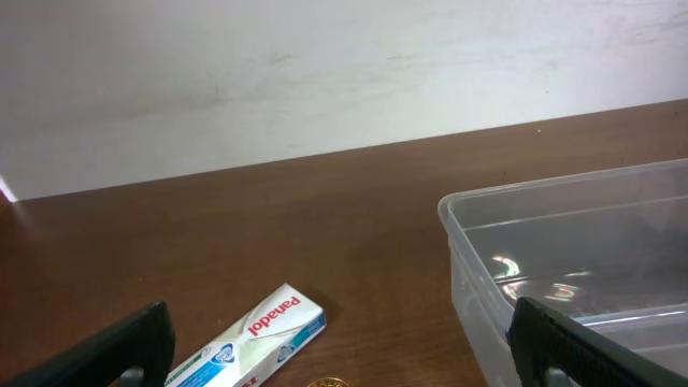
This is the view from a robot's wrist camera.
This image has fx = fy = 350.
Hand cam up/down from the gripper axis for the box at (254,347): down
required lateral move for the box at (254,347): left
